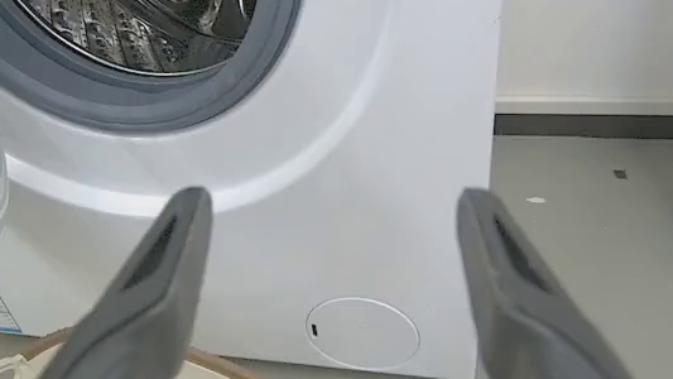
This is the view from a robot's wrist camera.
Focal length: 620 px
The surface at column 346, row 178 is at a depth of 50.4 cm.
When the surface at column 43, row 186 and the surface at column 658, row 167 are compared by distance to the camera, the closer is the surface at column 43, row 186.
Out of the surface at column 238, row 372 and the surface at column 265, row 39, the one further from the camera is the surface at column 238, row 372.
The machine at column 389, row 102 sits 45.3 cm from the camera.
